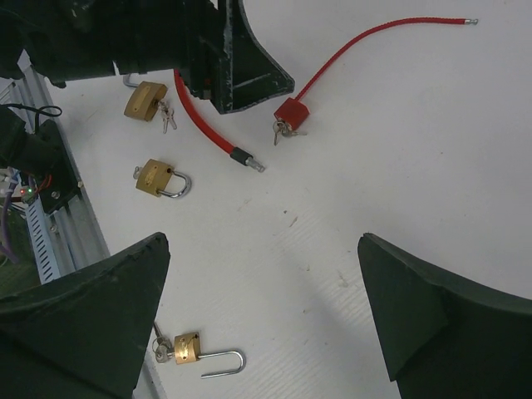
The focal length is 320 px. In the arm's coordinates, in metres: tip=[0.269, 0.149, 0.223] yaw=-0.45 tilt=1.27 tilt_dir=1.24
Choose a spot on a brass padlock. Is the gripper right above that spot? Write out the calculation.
Brass padlock: pixel (143, 105)
Where the gripper would land: (336, 287)
Error right in the picture ~ -0.276 m
Error up in the picture ~ 0.283 m
Picture right, in the arm's axes = (cos(yaw), sin(yaw)) = (cos(-0.45), sin(-0.45)) = (0.900, -0.435)
Picture up, in the arm's axes = (-sin(yaw), cos(yaw)) = (0.435, 0.900)
Move = error right * picture right + error up * picture up = -0.276 * (0.900, -0.435) + 0.283 * (0.435, 0.900) = (-0.125, 0.375) m
New position = tip + move = (0.269, 0.149) + (-0.125, 0.375) = (0.144, 0.524) m
Distance to move = sqrt((-0.125)**2 + 0.375**2) = 0.395 m
Lined up (within 0.02 m)? 0.395 >= 0.02, so no
